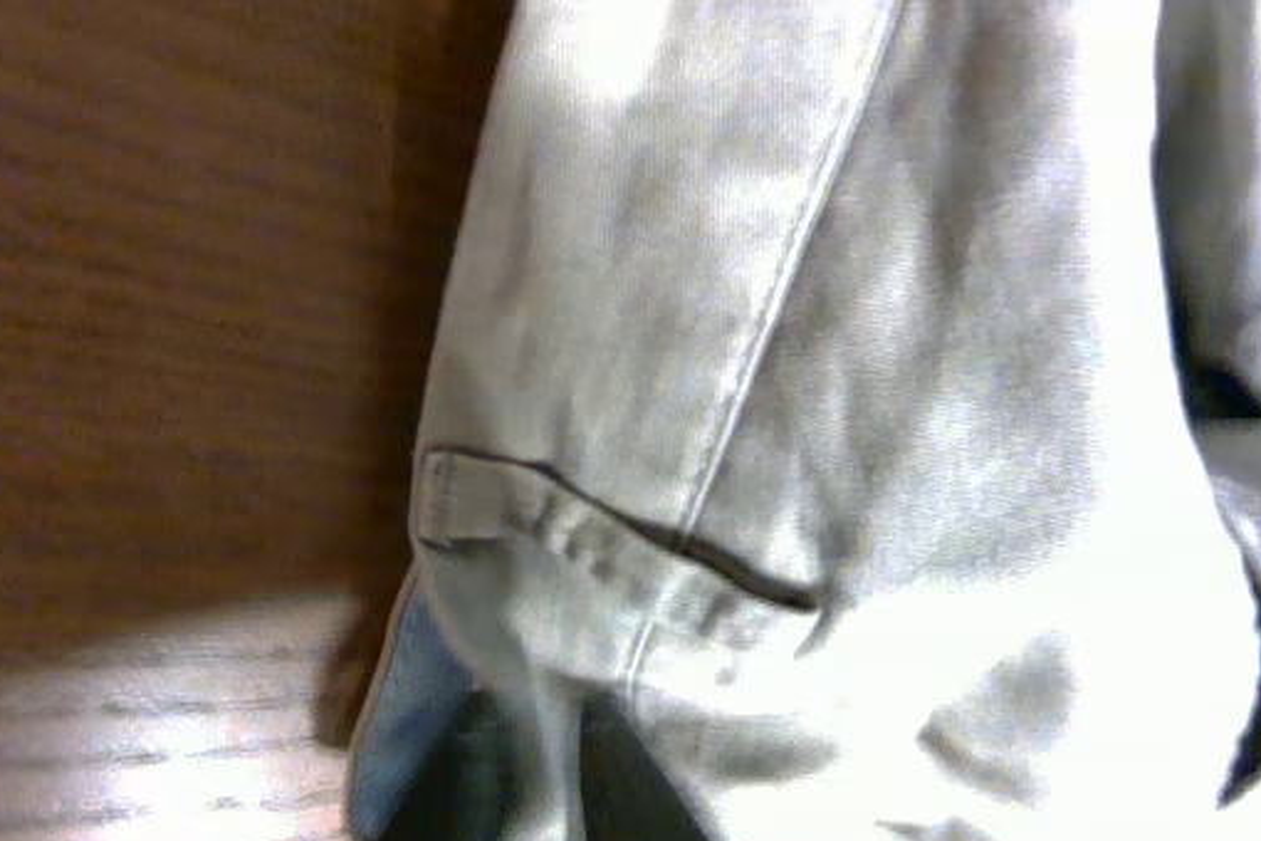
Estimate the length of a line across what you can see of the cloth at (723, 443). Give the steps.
Real span ≈ 10.3 cm
Endpoints: (419, 443), (1195, 443)
Span in the image = 1195 − 419 = 776 px
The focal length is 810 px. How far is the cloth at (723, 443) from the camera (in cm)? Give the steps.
Depth = focal length × real span / span in the image = 810 × 10.3 / 776 = 10.8 cm
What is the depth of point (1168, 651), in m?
0.113
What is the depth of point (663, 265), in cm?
9.7
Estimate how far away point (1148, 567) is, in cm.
10.6
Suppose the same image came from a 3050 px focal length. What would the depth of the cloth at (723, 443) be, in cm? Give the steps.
Depth = focal length × real span / span in the image = 3050 × 10.3 / 776 = 40.5 cm
